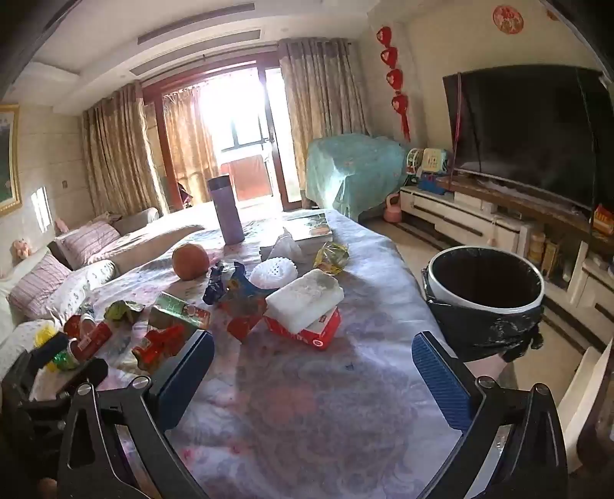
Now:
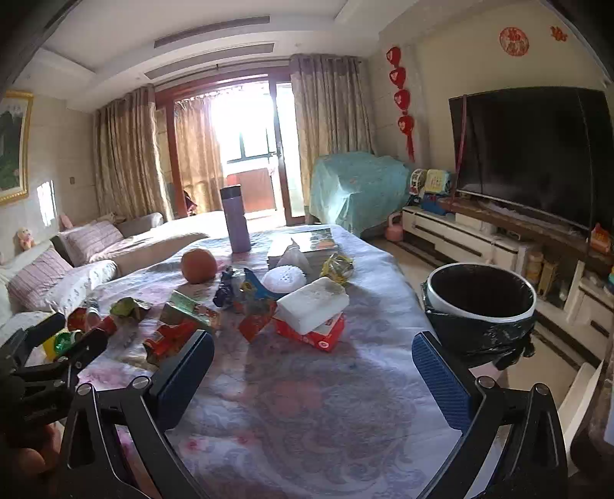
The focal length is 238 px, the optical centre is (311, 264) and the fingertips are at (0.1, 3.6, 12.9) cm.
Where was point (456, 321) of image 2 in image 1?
[460, 312]
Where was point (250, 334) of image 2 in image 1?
[241, 334]
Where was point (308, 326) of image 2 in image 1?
[300, 324]
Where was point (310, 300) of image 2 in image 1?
[301, 296]
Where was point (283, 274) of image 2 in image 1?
[272, 267]
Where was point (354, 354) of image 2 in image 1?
[351, 352]
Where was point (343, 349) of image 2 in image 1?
[339, 347]
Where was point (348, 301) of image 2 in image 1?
[342, 294]
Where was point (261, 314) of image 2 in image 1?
[250, 313]
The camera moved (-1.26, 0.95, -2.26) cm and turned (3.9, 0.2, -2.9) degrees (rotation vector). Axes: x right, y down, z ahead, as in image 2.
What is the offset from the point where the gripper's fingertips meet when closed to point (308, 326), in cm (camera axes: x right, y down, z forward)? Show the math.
In image 1: (300, 324)
Lens distortion: small
Without the rotation = (300, 324) rotated by (-3.9, -0.2, 2.9) degrees = (295, 341)
Parallax in y = 341 - 326 = 15 px
Pixels from centre = 341 - 264 = 77 px
Depth = (focal length · move down - pixels from centre · move ahead) / parallax = (238 · 0.95 - 77 · (-2.26)) / 15 = (226.1 - (-174.02)) / 15 = 400.12 / 15 = 26.7 cm
Right of the camera ≈ -0.4 cm
Down from the camera ≈ 7.1 cm
Offset = (right, down, depth) - fingertips = (-0.4, 7.1, 26.7) - (0.1, 3.6, 12.9) = (-0.5, 3.5, 13.8) cm
Is that point where the fingertips would close? no
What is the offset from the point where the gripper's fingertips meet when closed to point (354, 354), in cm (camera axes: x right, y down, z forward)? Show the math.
In image 1: (351, 352)
Lens distortion: small
Without the rotation = (351, 352) rotated by (-3.9, -0.2, 2.9) degrees = (346, 373)
Parallax in y = 373 - 354 = 19 px
Pixels from centre = 373 - 264 = 109 px
Depth = (focal length · move down - pixels from centre · move ahead) / parallax = (238 · 0.95 - 109 · (-2.26)) / 19 = (226.1 - (-246.34)) / 19 = 472.44 / 19 = 24.9 cm
Right of the camera ≈ 4.7 cm
Down from the camera ≈ 9.9 cm
Offset = (right, down, depth) - fingertips = (4.7, 9.9, 24.9) - (0.1, 3.6, 12.9) = (4.6, 6.3, 12.0) cm
Is that point where the fingertips would close? no
